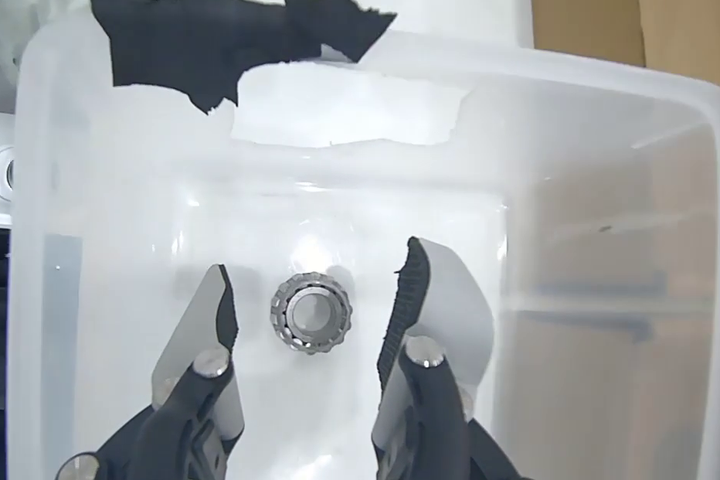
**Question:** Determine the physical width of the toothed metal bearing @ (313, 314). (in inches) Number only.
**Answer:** 1.5

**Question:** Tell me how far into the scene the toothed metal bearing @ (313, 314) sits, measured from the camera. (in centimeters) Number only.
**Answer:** 17.4

